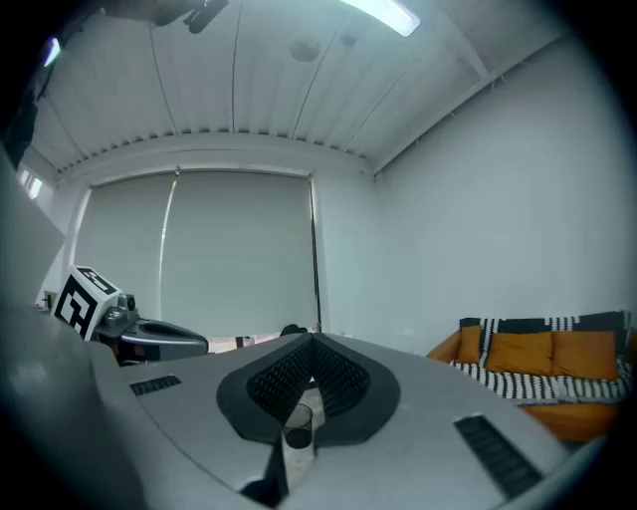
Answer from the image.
**How much deeper does the surface at [214, 149] sit in the image than the surface at [313, 363]?
(A) 124cm
(B) 78cm
(C) 307cm
(D) 195cm**
(A) 124cm

**Checking: how far is the surface at [238, 227] from my camera right now?
(A) 153cm
(B) 247cm
(C) 400cm**
(A) 153cm

**how far apart the surface at [337, 286] and the surface at [325, 123]
(A) 364cm
(B) 189cm**
(B) 189cm

**The surface at [313, 363] from the surface at [238, 227], distance?
(A) 1518cm
(B) 171cm
(C) 355cm
(D) 734cm**
(B) 171cm

**Please tell me the depth of the surface at [325, 123] as seen from the camera.
(A) 140cm
(B) 73cm
(C) 268cm**
(A) 140cm

**From the surface at [214, 149], how far is the surface at [315, 288]?
(A) 134cm
(B) 206cm**
(B) 206cm

